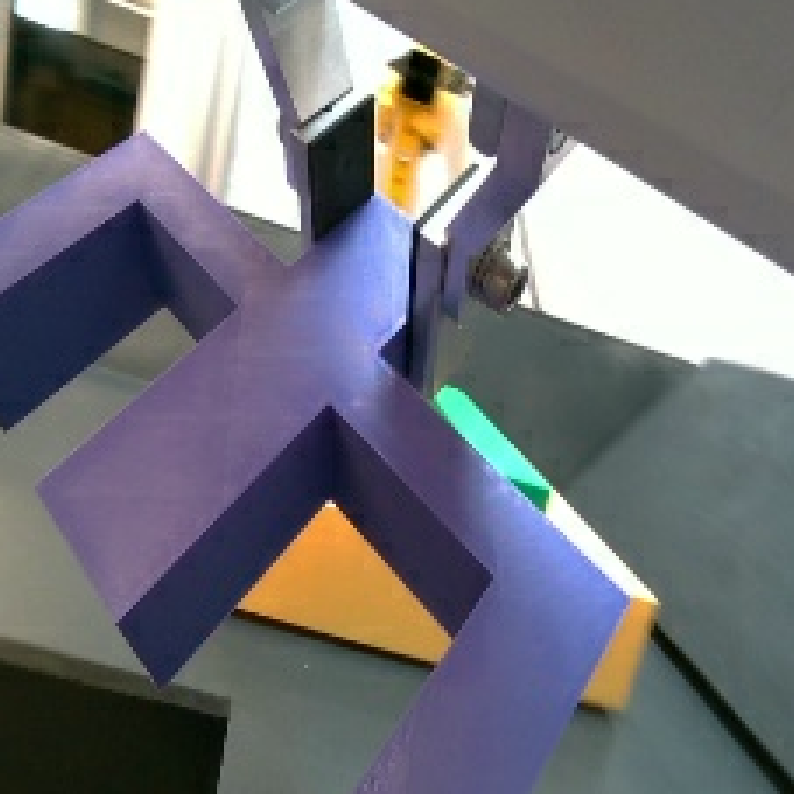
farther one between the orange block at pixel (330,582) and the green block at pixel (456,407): green block
